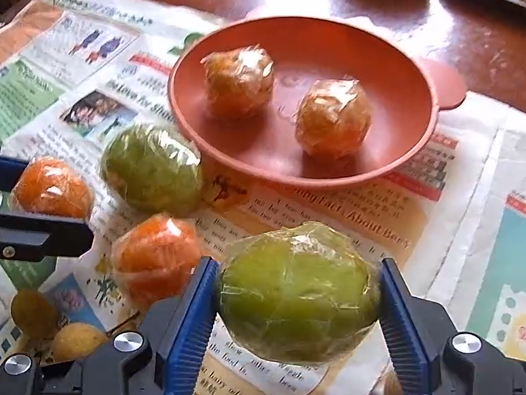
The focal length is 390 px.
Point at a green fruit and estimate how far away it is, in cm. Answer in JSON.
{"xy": [299, 291], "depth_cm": 9.8}
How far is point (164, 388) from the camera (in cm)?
6.8
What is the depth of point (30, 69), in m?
0.292
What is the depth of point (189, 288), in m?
0.099
